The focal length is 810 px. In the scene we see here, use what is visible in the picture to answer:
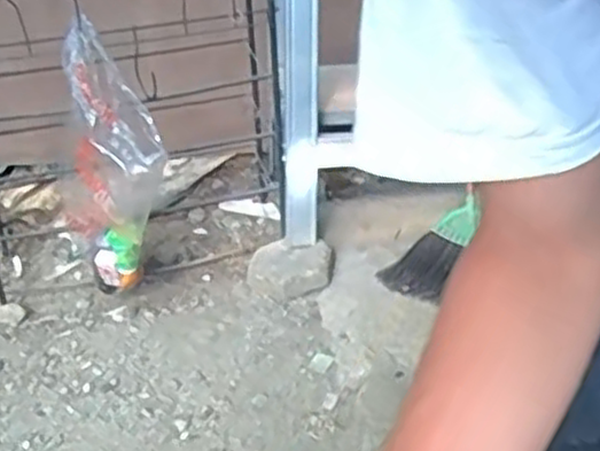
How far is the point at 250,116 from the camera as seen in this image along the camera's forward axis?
6.504ft

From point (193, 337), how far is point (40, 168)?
0.815 meters

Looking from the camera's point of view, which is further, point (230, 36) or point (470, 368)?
point (230, 36)

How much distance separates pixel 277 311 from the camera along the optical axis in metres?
1.840

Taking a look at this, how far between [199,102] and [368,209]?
1.903 feet

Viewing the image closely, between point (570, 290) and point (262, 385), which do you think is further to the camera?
point (262, 385)

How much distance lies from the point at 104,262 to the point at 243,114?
1.654 ft

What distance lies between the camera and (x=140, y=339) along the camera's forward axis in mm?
1808

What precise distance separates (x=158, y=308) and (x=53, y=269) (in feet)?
1.107

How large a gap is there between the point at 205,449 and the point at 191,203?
0.820 m

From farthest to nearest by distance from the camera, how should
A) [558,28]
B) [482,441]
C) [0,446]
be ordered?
[0,446]
[482,441]
[558,28]

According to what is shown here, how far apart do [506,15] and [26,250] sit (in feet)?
6.397

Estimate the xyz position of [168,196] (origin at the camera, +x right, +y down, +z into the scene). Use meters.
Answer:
(-0.355, -0.077, 2.182)

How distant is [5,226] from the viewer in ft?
6.805

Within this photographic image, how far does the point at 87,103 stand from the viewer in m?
1.488

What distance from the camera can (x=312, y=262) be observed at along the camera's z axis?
1896 mm

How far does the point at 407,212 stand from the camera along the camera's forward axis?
2.111 metres

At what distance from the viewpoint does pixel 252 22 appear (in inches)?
73.47

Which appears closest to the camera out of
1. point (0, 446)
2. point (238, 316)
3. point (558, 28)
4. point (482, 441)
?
point (558, 28)

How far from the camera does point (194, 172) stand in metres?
2.252

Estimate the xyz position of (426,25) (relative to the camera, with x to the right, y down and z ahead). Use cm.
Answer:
(5.0, -7.9, 31.9)

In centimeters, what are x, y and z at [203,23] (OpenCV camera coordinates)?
(-20.4, -42.7, 170.5)

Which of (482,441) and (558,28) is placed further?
(482,441)
